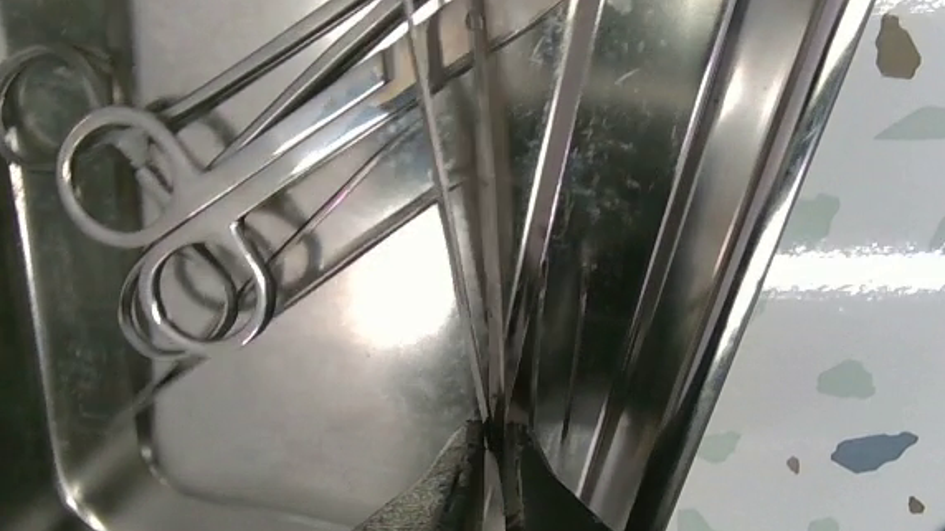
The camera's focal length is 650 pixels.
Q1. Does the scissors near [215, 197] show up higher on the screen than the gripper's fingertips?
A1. yes

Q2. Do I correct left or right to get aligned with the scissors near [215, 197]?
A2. left

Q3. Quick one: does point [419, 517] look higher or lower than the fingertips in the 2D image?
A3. lower

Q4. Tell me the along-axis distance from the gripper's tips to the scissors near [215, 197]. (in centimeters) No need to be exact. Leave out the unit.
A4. 3

